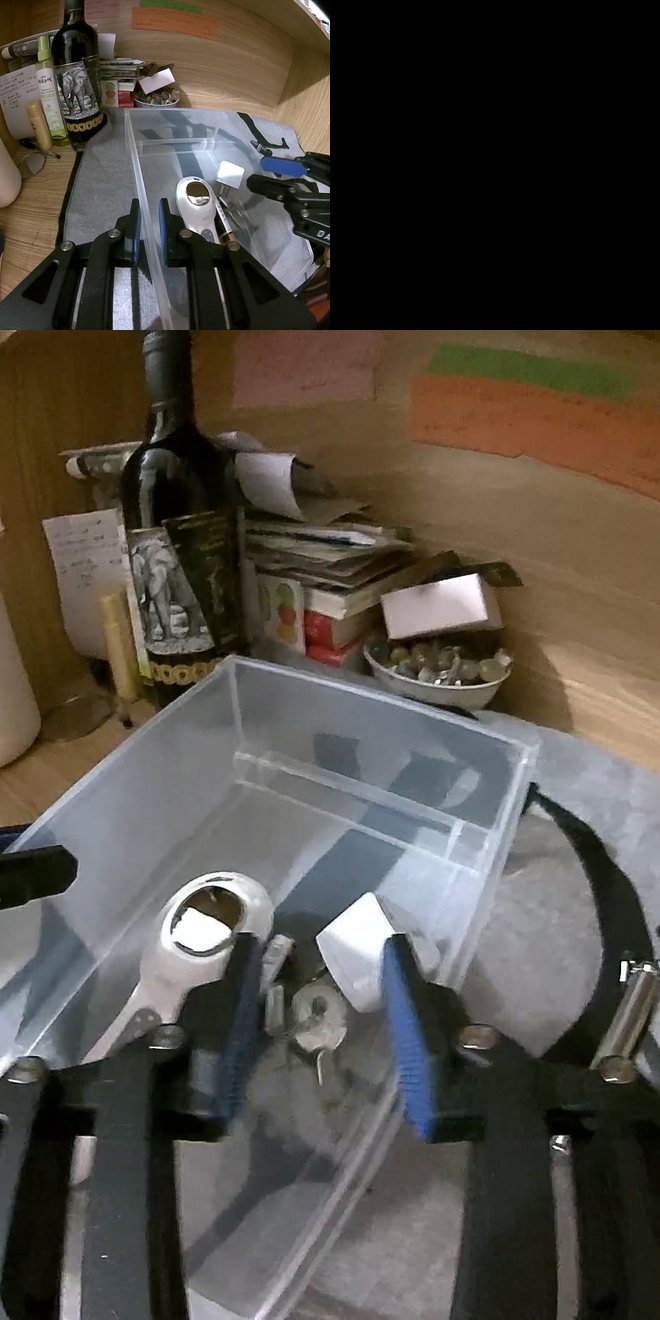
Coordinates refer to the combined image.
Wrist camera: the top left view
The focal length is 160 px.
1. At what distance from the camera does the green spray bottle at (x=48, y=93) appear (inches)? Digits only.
7.2
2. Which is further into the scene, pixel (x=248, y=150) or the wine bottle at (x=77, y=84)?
pixel (x=248, y=150)
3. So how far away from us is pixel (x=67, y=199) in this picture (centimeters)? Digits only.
18.3
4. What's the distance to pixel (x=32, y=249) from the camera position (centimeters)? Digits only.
12.4
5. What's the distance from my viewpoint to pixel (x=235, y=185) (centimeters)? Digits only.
18.6
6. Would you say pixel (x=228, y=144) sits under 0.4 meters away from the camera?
Yes
